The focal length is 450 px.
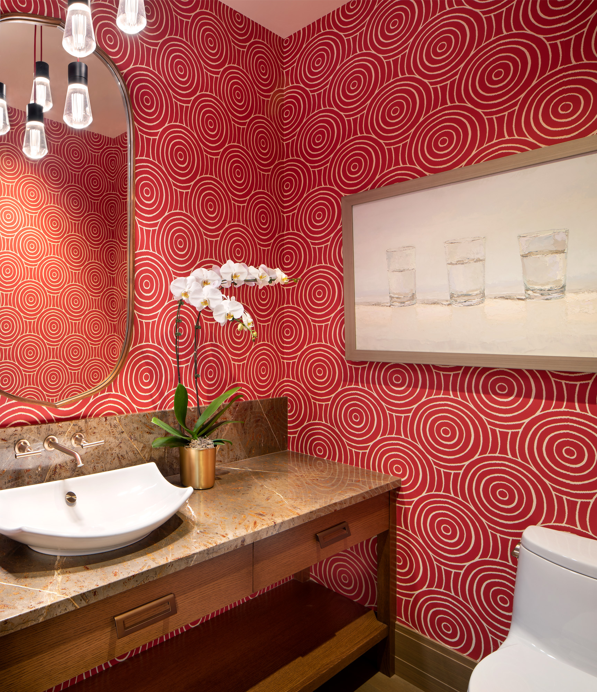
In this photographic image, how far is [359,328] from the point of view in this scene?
1.83 metres

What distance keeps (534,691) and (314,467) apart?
99 centimetres

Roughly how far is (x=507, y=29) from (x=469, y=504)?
5.16 feet

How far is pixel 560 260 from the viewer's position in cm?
132

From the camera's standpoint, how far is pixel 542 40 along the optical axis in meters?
1.37

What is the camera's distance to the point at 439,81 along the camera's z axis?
5.29 feet

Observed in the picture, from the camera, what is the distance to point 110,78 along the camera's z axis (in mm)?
1558

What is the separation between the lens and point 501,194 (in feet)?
4.71

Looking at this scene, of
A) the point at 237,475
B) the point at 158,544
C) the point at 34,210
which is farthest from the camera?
the point at 237,475

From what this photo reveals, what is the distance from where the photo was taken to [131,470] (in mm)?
1470

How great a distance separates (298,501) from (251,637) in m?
0.60

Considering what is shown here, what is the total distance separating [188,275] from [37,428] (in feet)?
2.50

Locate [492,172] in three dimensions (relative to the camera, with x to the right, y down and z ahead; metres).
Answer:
(0.63, -0.56, 1.45)

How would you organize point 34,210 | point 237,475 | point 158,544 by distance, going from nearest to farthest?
point 158,544 < point 34,210 < point 237,475

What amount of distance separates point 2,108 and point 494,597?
7.10ft

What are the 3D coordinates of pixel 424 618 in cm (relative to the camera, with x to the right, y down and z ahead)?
(47, 101, 166)

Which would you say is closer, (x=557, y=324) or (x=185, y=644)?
(x=557, y=324)

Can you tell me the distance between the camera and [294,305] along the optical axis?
212cm

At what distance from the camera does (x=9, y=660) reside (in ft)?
2.86

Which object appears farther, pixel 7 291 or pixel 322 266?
pixel 322 266

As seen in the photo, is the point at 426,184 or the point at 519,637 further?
the point at 426,184

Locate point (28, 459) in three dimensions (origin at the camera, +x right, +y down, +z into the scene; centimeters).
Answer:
(-81, 34, 134)

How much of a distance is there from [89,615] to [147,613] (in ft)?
0.44
